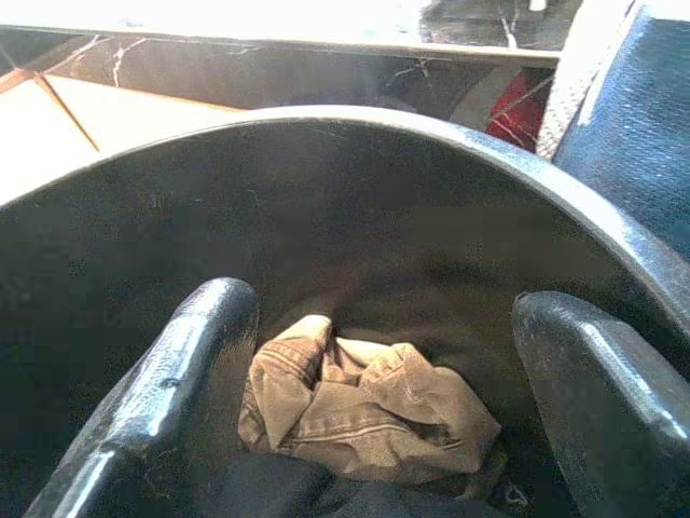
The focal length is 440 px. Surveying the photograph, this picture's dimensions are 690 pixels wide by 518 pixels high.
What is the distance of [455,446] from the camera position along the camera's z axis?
8.29 inches

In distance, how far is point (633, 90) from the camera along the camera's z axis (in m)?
0.21

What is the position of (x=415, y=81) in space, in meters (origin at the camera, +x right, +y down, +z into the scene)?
(0.056, -0.147, 0.368)

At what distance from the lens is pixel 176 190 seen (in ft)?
0.62

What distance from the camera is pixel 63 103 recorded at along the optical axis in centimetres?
92.7

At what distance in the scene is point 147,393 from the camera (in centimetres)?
6.0

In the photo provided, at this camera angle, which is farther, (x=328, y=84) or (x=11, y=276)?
(x=328, y=84)

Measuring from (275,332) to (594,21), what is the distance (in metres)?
0.25

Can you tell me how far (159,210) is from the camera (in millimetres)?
197

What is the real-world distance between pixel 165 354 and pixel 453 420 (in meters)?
0.18

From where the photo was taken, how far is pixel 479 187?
0.460 feet

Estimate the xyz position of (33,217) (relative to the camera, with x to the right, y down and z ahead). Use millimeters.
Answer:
(-128, -16, 178)

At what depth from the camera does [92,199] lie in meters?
0.18

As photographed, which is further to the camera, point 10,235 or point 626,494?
point 10,235

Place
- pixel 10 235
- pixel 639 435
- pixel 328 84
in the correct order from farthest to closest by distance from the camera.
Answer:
1. pixel 328 84
2. pixel 10 235
3. pixel 639 435

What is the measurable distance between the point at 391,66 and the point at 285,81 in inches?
6.29

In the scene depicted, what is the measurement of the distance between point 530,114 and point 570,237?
0.24 meters

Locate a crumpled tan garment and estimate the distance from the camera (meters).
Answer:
[367,410], 0.230 meters
